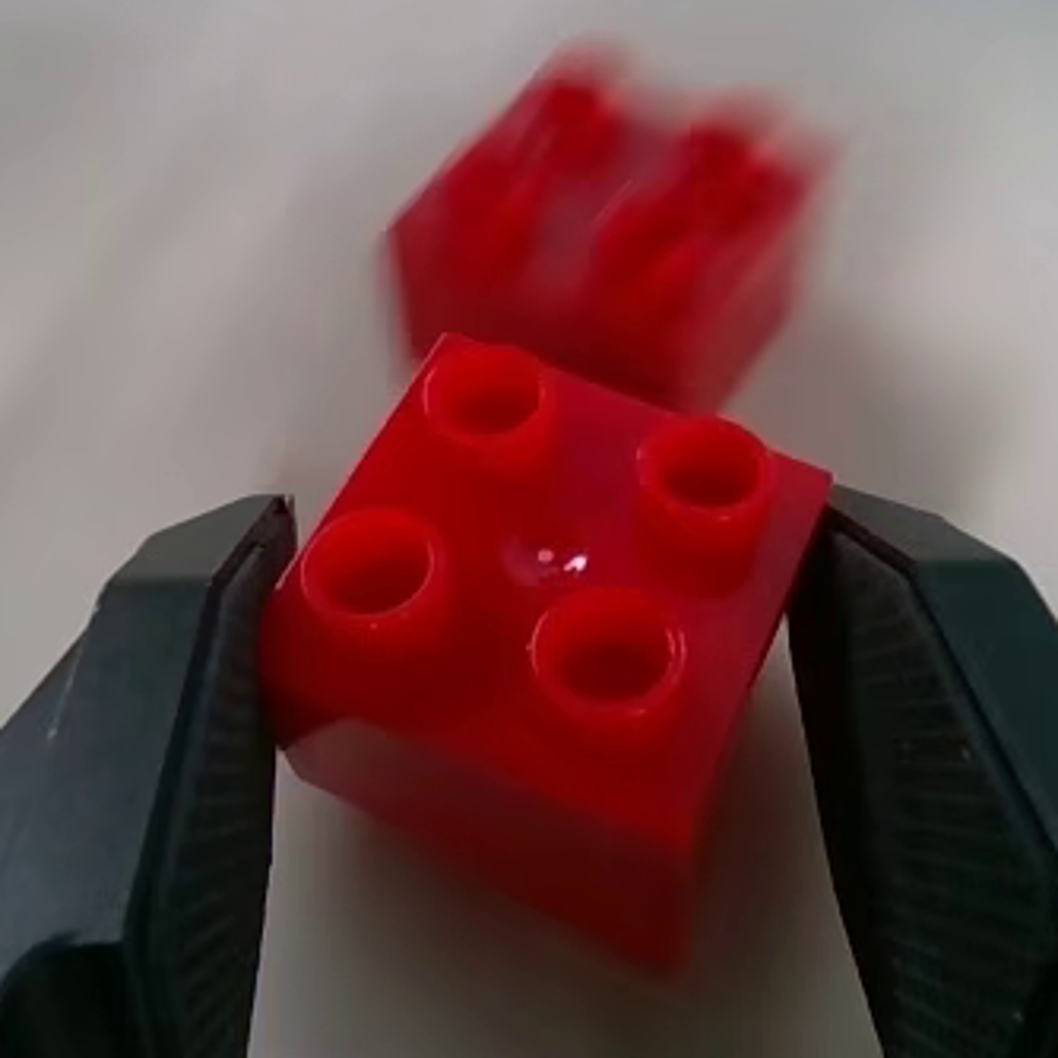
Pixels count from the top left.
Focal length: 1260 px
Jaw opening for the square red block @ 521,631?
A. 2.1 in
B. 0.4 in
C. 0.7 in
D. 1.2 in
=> D.
